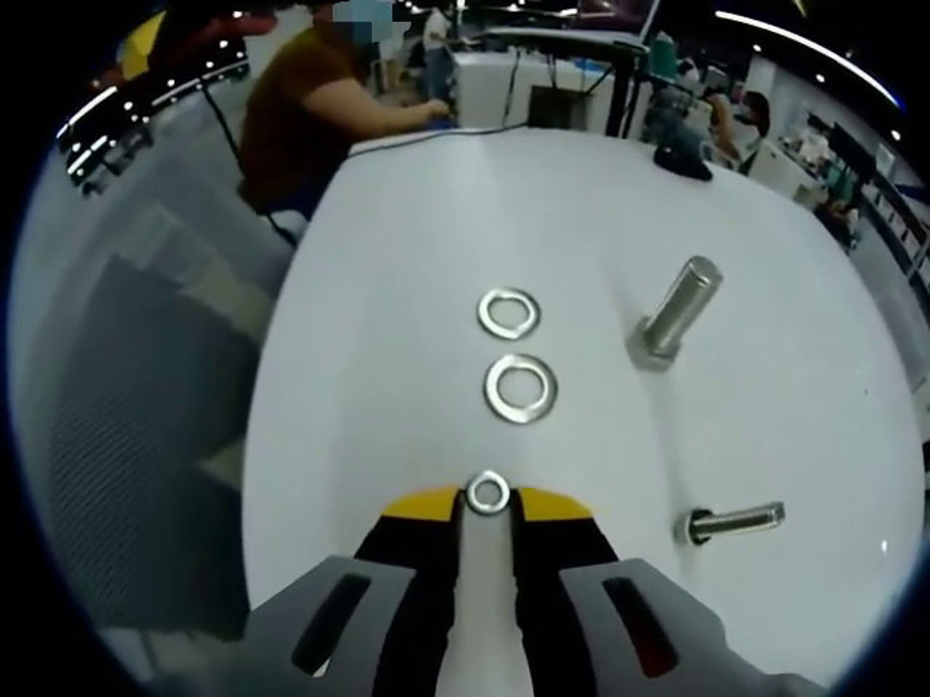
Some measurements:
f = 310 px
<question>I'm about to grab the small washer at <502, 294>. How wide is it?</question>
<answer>1.4 in</answer>
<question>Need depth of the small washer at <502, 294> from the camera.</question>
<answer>7.1 in</answer>
